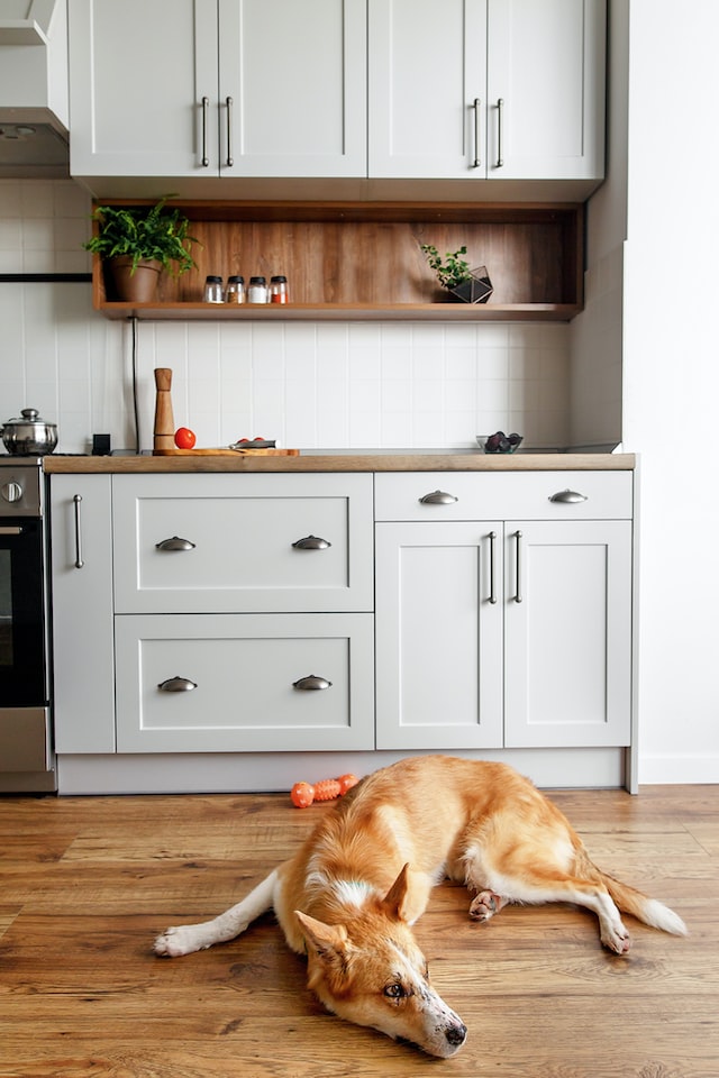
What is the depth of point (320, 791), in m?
2.693
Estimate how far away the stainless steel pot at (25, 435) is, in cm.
285.2
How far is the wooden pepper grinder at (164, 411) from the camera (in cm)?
323.8
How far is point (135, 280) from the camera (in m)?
3.188
